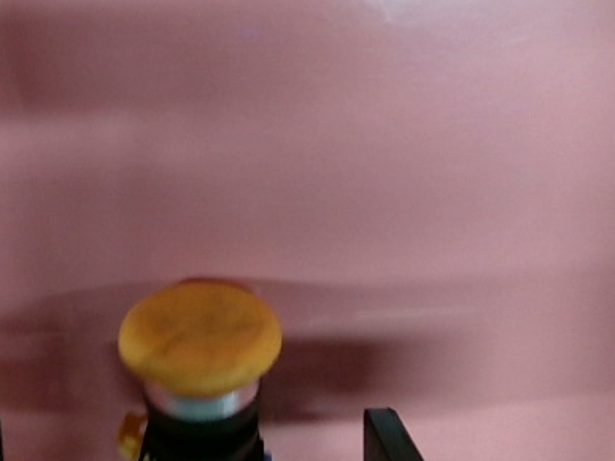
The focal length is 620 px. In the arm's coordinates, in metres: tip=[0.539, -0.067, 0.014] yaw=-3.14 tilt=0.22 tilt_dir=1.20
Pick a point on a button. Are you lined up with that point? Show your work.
Button: at (199, 333)
Spot straight below the gripper: (184, 425)
Error right in the image ≈ 0.004 m
Error up in the image ≈ 0.025 m
Image right, in the arm's axes = (cos(yaw), sin(yaw)) = (cos(-3.14), sin(-3.14)) = (-1.000, -0.002)
Image up, in the arm's axes = (-sin(yaw), cos(yaw)) = (0.002, -1.000)
Move = error right * image right + error up * image up = 0.004 * (-1.000, -0.002) + 0.025 * (0.002, -1.000) = (-0.004, -0.025) m
Target = tip + move = (0.539, -0.067) + (-0.004, -0.025) = (0.535, -0.092) m
Distance to move = sqrt((-0.004)^2 + (-0.025)^2) = 0.025 m
Lined up (within 0.02 m)? 0.025 >= 0.02, so no
